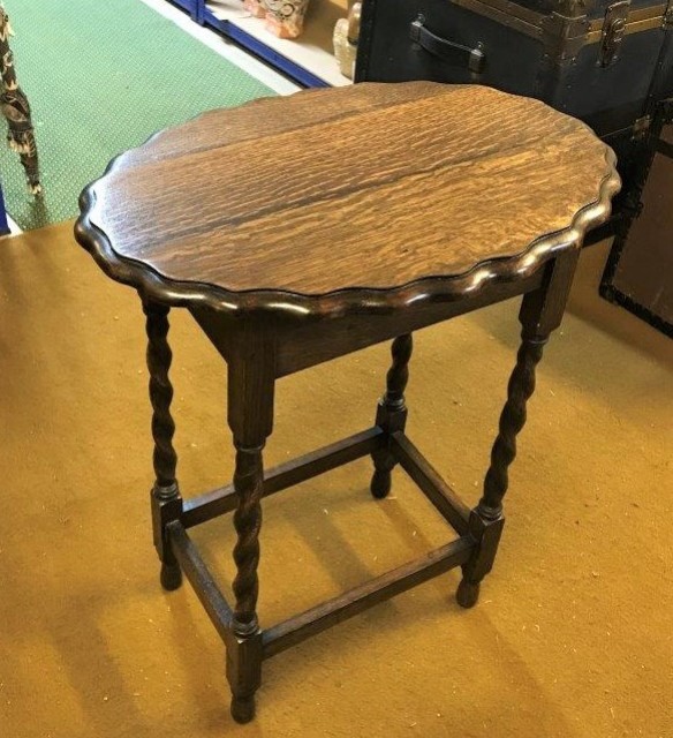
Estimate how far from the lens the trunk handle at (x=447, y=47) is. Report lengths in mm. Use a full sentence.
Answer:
The camera sees the trunk handle at (x=447, y=47) at a depth of 2482 mm.
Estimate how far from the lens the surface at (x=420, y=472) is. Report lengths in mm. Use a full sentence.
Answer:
The camera sees the surface at (x=420, y=472) at a depth of 1980 mm.
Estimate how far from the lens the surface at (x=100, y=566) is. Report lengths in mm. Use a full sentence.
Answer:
The camera sees the surface at (x=100, y=566) at a depth of 1996 mm.
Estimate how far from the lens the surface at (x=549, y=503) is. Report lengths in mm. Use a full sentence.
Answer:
The camera sees the surface at (x=549, y=503) at a depth of 2159 mm.
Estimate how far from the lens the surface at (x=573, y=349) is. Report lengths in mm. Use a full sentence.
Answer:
The camera sees the surface at (x=573, y=349) at a depth of 2526 mm.
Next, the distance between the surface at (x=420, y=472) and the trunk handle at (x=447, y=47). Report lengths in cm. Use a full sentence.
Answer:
The actual distance between the surface at (x=420, y=472) and the trunk handle at (x=447, y=47) is close to 88.3 cm.
